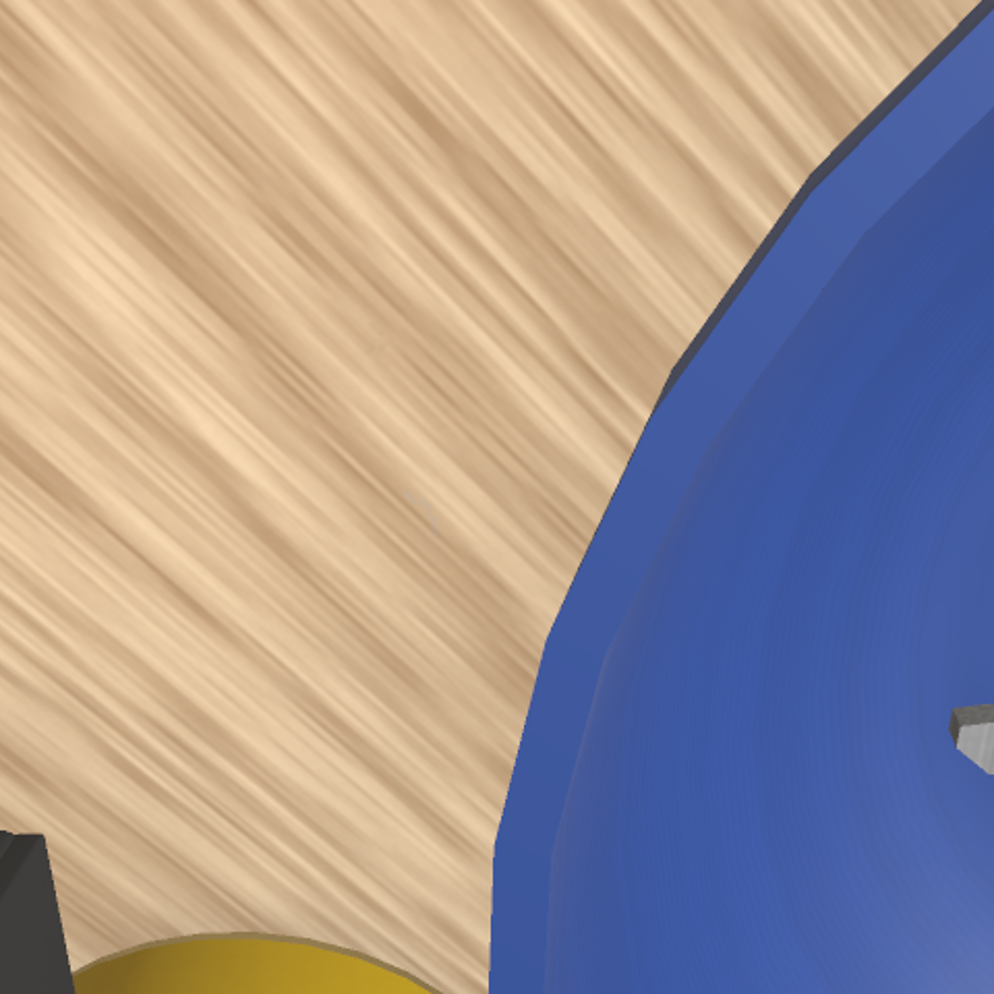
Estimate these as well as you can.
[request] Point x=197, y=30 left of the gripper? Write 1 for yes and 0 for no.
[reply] 1
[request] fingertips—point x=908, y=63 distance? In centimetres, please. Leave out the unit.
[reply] 6.4
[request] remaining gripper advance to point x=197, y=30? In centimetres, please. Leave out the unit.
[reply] 2.5
